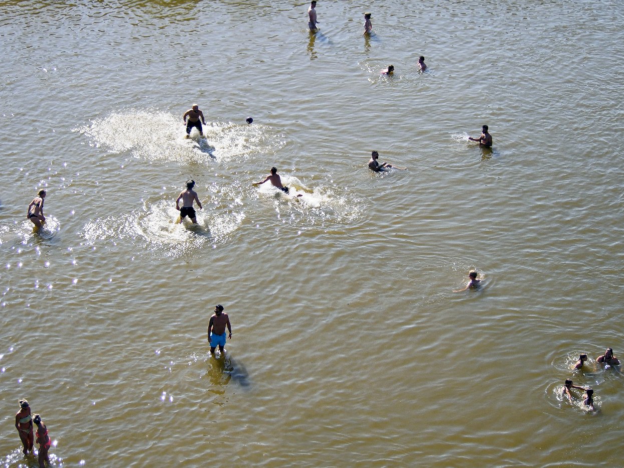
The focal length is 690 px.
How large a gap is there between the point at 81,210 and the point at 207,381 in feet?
26.8

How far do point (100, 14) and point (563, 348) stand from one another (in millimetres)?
28304

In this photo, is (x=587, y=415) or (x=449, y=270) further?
(x=449, y=270)

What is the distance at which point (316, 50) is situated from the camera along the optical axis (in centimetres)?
3020

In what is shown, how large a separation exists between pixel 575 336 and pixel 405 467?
5.36 m

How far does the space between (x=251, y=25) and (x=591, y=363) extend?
23644 millimetres

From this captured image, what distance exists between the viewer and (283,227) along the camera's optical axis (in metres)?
19.5

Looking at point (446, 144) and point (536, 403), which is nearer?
point (536, 403)

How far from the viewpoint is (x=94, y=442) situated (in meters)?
13.7

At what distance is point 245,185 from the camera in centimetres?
2125

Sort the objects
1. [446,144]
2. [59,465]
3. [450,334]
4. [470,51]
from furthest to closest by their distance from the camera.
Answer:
[470,51] → [446,144] → [450,334] → [59,465]

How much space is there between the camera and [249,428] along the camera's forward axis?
13.9 metres

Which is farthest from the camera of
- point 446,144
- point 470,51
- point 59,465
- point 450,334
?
point 470,51

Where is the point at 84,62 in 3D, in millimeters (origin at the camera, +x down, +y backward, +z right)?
(-7337, -29572, -9757)

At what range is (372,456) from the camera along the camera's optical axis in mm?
13260

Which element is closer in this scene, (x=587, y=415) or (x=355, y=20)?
(x=587, y=415)

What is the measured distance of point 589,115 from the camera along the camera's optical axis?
2419 centimetres

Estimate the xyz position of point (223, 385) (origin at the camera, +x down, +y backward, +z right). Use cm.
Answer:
(326, -1485, -189)

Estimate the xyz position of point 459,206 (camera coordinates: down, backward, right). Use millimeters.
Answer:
(-805, -20150, 4312)

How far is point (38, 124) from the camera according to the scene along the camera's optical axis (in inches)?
991

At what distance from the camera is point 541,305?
1656cm

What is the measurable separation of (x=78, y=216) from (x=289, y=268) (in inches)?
268

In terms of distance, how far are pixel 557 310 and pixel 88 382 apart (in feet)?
35.7
